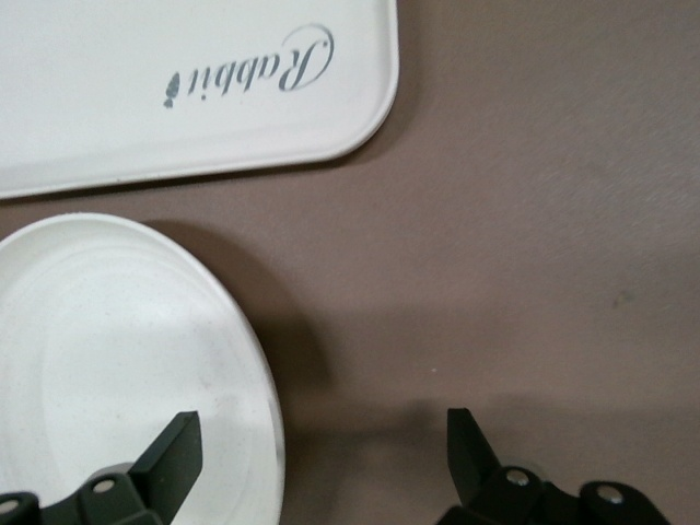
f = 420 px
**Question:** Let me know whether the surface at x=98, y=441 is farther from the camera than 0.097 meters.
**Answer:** Yes.

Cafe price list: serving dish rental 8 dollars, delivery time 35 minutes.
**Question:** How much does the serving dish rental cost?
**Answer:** 8 dollars

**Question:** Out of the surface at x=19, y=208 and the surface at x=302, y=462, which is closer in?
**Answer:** The surface at x=302, y=462.

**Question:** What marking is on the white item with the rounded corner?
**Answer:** The word "Rabbit" in grey script

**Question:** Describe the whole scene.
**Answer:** A round white plate and a white tray-like item with a rounded corner and grey lettering sit on a plain brown surface. The two black jaws of a gripper reach in from the bottom edge, and soft shadows fall across the surface.

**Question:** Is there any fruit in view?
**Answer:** No, there isn't.

